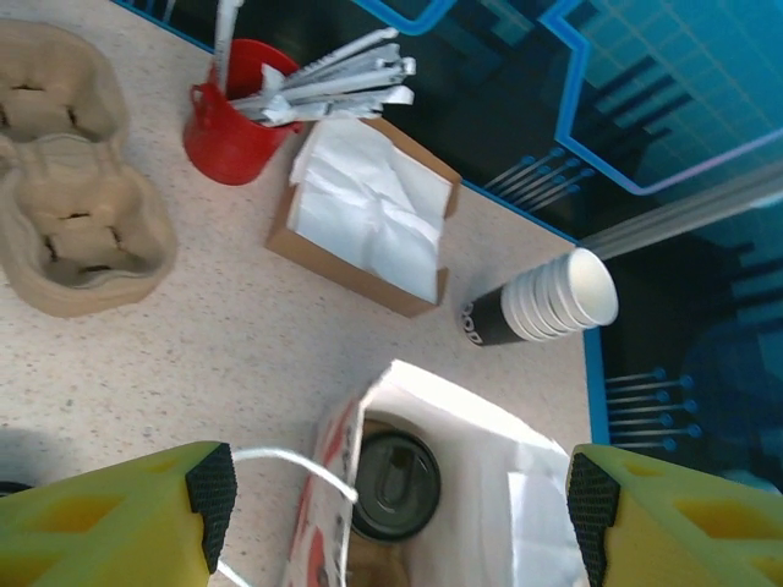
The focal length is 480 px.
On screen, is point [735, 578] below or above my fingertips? below
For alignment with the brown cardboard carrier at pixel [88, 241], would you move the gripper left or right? left
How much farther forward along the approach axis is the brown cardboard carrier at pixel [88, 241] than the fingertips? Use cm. 27.7 cm
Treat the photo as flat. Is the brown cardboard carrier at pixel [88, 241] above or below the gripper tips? above
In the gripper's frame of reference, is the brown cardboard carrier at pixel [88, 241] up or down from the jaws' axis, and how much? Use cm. down 6.0 cm
